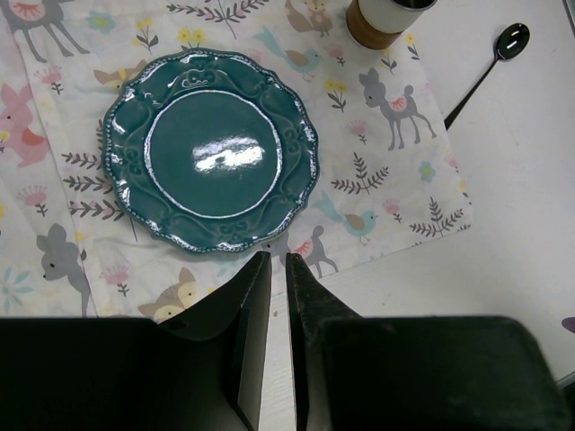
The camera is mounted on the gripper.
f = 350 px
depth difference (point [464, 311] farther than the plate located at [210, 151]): 6.9 centimeters.
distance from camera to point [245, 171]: 35.9 centimeters.
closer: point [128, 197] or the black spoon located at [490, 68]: Point [128, 197].
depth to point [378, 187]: 40.4 centimeters.
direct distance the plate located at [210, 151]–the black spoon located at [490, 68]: 40.0 centimeters.
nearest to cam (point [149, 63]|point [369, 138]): Point [149, 63].
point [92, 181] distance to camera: 32.3 centimeters.
